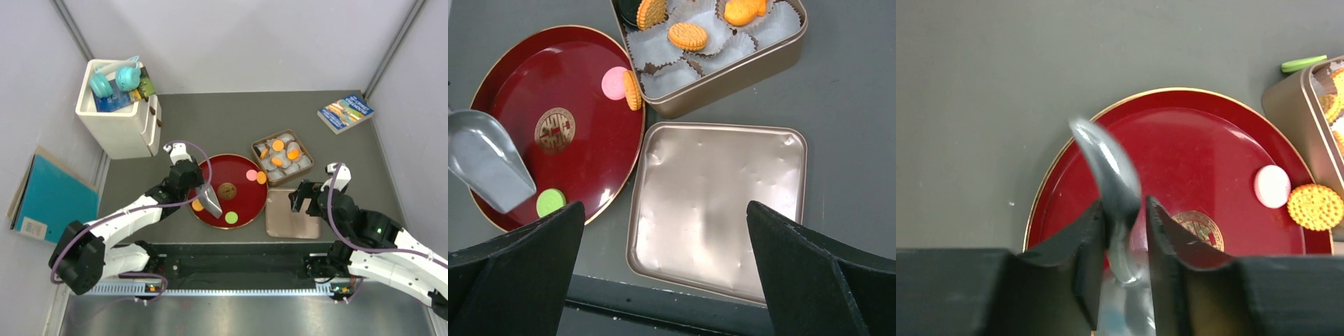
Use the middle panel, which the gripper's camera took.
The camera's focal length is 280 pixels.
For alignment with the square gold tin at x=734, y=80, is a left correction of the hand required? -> nope
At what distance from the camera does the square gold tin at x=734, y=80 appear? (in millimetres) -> roughly 300 millimeters
